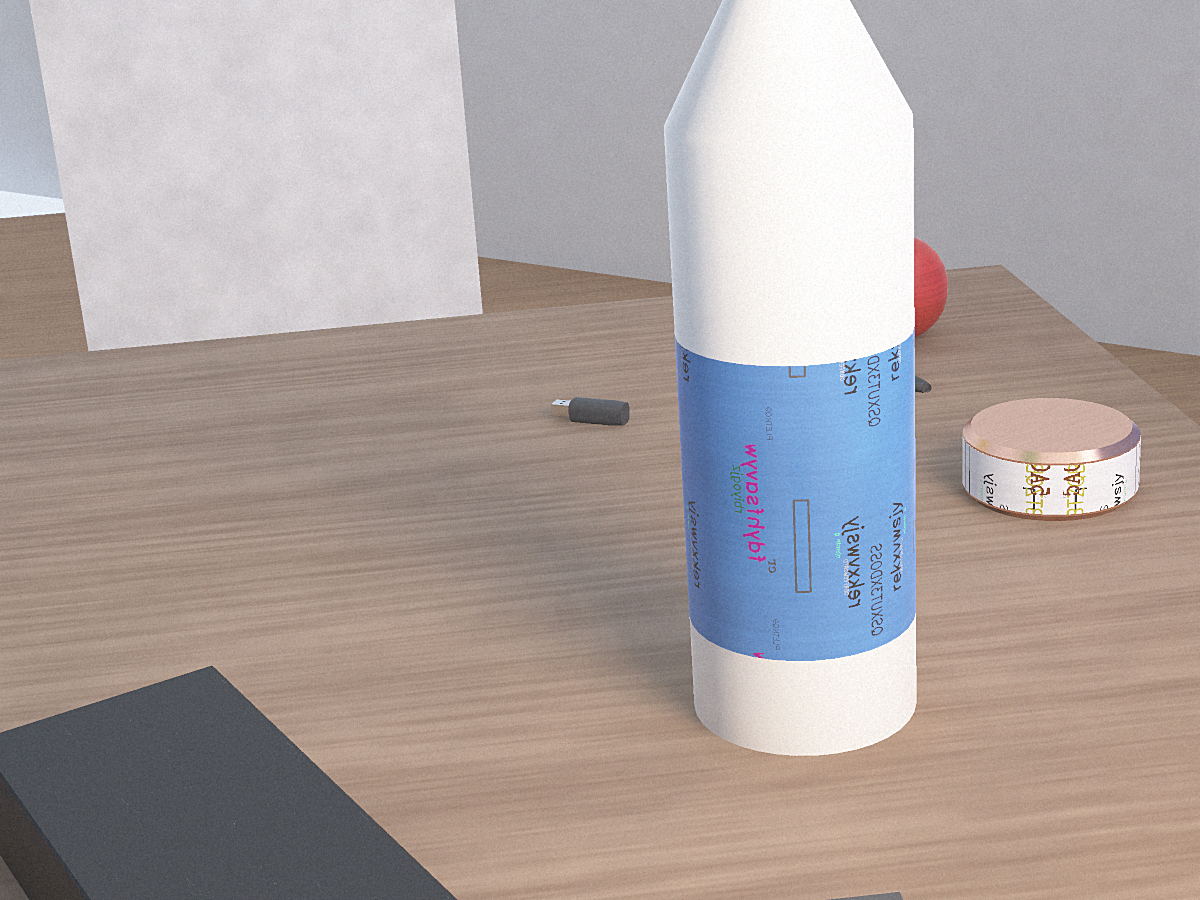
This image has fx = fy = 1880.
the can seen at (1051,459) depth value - 88.6 cm
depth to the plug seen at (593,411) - 106.0 cm
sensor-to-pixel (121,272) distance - 229.8 cm
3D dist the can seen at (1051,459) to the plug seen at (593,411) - 27.9 cm
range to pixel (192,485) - 101.8 cm
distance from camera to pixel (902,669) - 71.8 cm
